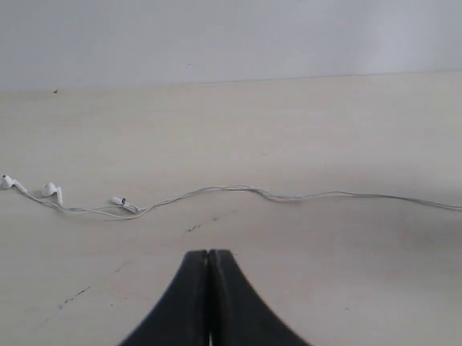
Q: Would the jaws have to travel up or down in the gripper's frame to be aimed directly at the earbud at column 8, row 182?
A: It's down.
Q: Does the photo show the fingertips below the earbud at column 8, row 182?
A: Yes.
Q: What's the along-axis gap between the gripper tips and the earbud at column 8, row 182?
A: 33.4 cm forward.
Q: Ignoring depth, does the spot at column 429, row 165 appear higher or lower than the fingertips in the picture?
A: In the picture, the spot at column 429, row 165 appears higher than the fingertips.
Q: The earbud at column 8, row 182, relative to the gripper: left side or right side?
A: Looks like left.
